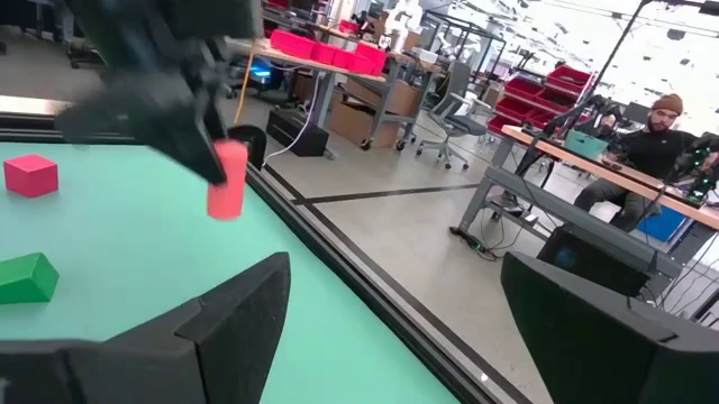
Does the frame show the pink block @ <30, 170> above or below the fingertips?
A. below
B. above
B.

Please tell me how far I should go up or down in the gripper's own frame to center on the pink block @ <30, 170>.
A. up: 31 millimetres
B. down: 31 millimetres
B.

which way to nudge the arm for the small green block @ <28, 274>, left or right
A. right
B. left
B.

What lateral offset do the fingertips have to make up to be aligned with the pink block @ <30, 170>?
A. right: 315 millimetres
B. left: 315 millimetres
B.

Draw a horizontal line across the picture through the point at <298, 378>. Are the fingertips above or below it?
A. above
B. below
A.

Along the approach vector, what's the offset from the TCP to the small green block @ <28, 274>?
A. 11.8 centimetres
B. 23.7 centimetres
A.

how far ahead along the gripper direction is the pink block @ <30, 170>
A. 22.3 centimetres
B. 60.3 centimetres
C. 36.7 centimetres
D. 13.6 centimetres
A.

